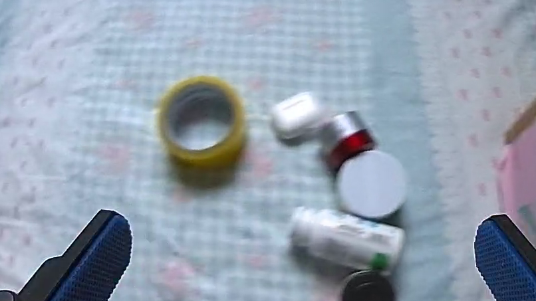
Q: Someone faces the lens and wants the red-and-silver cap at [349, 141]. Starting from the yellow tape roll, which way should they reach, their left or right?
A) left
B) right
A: A) left
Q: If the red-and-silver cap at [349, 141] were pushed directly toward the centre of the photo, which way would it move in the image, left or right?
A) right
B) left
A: B) left
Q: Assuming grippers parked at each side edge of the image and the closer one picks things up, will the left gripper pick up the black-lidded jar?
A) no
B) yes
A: A) no
